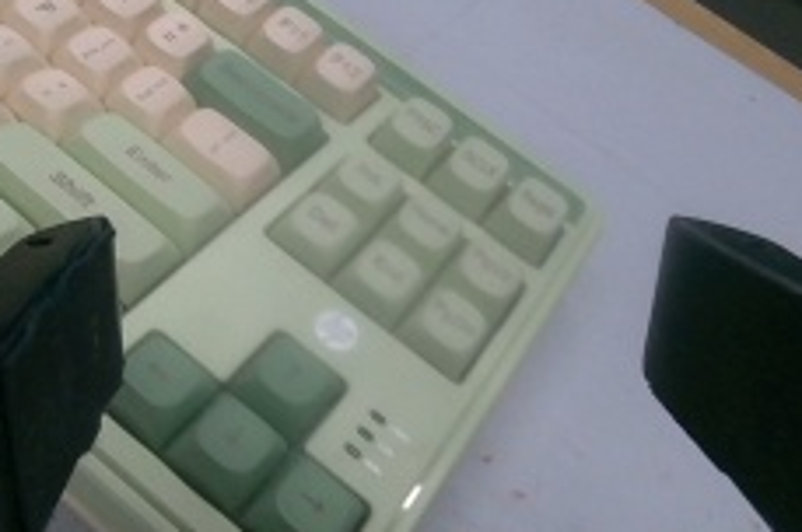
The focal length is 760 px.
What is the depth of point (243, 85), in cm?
19.8
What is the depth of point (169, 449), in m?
0.144
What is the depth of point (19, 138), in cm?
16.9
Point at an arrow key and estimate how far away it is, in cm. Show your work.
Pixel: (239, 435)
Edge pixels: (198, 486), (257, 417)
Size in the image = √((257 - 198)² + (486 - 417)²) = 91 px
Actual size ≈ 1.7 cm
Distance = focal length × actual size / size in the image = 760 × 1.7 / 91 = 14.2 cm
